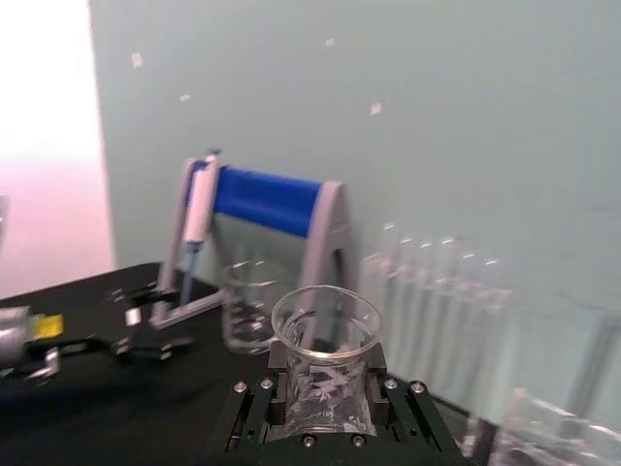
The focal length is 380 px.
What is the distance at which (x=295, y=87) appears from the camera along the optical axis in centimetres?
55.3

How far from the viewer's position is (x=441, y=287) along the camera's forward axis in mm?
412

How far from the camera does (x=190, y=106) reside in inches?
28.36

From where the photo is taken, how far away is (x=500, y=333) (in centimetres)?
43.1

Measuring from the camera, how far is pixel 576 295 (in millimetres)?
376

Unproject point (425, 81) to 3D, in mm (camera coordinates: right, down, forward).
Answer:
(133, -173, 431)

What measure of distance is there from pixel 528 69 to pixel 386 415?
0.370 metres

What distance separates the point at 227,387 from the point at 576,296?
41.1 centimetres

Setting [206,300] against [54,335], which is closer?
[54,335]

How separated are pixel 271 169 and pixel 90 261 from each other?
73.5 centimetres

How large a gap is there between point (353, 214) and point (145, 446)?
36.9cm

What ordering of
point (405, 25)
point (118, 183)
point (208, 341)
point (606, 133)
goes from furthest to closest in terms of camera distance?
point (118, 183) > point (208, 341) > point (405, 25) > point (606, 133)

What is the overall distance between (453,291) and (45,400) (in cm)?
49.0

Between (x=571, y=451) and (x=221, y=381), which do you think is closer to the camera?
(x=571, y=451)

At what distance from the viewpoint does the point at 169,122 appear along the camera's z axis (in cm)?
77.8

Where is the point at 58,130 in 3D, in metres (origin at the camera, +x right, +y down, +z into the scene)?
(-0.607, -0.250, 0.922)

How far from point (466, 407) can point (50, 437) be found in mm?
473

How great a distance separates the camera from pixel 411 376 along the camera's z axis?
1.688 ft

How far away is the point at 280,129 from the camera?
588mm

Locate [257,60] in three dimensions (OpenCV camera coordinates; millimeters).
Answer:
(-78, -268, 590)

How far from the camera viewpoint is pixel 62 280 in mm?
1030

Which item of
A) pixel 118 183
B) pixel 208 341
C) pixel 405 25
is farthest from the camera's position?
pixel 118 183
